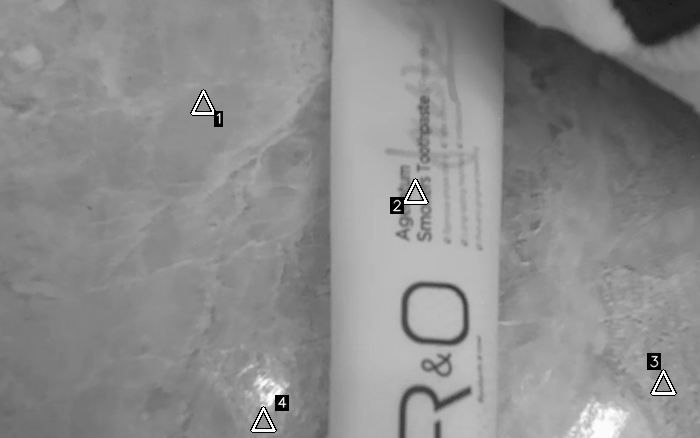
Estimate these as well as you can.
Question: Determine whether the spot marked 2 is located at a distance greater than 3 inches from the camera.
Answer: yes

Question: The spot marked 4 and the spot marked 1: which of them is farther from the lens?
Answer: spot marked 1

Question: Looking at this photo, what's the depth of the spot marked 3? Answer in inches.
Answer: 4.2

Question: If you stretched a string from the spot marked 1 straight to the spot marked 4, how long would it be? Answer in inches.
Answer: 2.9

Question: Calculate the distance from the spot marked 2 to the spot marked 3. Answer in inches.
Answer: 3.0

